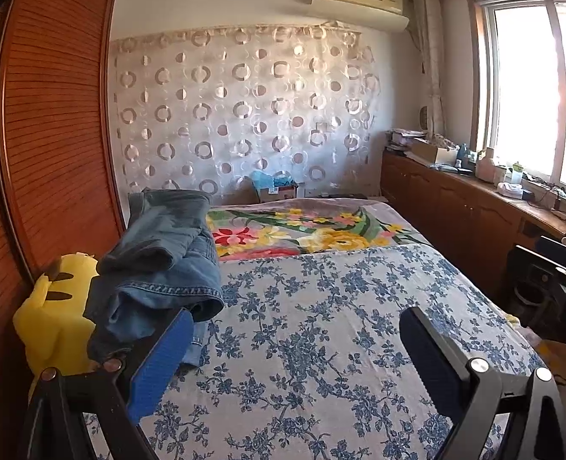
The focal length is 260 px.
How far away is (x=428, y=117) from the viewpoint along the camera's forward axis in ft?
6.215

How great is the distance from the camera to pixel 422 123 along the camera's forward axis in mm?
2082

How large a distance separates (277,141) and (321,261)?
179.4cm

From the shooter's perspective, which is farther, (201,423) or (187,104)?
(187,104)

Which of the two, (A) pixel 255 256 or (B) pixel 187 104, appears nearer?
(A) pixel 255 256

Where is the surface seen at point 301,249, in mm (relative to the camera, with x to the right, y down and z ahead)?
(79, 85, 1121)

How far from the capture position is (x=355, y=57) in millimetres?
1869

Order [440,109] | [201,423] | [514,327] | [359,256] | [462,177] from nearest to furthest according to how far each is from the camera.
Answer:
[201,423] < [514,327] < [359,256] < [462,177] < [440,109]

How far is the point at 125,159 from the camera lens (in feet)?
6.265

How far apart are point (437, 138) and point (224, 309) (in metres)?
2.101

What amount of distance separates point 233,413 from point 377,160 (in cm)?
239.6

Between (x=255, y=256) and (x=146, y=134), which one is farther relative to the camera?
(x=146, y=134)

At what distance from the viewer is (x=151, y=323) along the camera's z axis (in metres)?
0.251

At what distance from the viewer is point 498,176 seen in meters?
1.270

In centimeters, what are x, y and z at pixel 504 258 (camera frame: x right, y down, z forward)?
(123.1, 14.7, 106.8)

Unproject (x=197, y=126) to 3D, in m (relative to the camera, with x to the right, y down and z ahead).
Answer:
(-0.694, -0.835, 1.933)

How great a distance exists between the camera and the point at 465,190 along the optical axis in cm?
135.7

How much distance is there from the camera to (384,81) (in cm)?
198.9

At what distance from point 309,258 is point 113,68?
7.583 ft

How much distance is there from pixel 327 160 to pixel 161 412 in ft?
7.258

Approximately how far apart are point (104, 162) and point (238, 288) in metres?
1.065

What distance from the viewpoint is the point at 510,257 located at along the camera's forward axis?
1.024 metres

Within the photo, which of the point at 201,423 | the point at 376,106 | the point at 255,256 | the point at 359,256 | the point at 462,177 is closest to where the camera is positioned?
the point at 201,423
